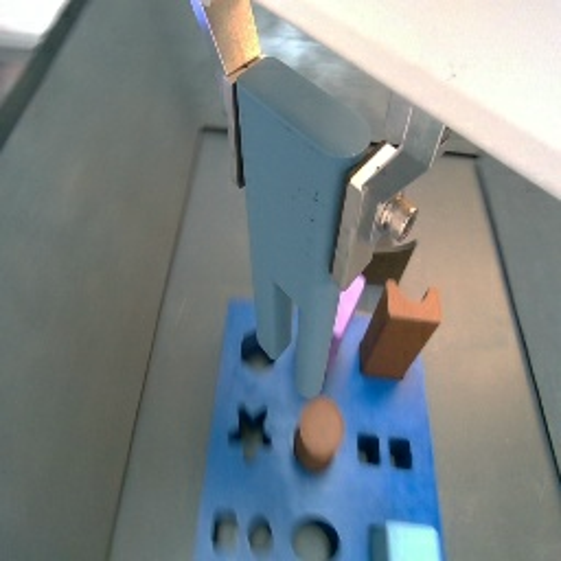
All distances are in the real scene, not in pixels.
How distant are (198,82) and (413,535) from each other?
0.583 m

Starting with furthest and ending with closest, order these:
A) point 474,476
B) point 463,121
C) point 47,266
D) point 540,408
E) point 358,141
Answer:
point 540,408
point 474,476
point 47,266
point 358,141
point 463,121

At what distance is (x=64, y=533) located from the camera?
0.316 meters

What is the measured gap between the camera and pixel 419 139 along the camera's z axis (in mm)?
96

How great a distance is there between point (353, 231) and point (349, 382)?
10.70 inches

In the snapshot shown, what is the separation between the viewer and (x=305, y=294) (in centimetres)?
18.4

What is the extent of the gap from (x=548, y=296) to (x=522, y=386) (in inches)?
4.00

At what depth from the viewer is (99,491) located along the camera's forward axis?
348 mm

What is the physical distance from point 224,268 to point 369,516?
0.298 metres

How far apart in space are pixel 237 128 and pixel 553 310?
1.619ft

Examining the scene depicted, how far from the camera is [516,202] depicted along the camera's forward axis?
53.2cm

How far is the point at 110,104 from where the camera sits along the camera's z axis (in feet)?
1.529

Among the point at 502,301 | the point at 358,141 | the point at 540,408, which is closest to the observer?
the point at 358,141

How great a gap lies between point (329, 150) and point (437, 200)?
52.1 centimetres

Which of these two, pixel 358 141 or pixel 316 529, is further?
pixel 316 529

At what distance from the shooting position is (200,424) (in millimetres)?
402

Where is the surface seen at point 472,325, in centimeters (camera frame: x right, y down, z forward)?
(27.4, 4.4, 47.1)

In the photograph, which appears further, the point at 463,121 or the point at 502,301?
the point at 502,301

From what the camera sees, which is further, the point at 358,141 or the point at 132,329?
the point at 132,329

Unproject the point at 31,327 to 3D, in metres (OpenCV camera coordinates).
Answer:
(-0.237, 0.033, 0.332)

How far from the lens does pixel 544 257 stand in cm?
47.7

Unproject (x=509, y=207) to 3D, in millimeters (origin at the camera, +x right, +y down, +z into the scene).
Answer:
(373, -90, 538)

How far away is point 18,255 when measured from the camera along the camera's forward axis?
0.337m
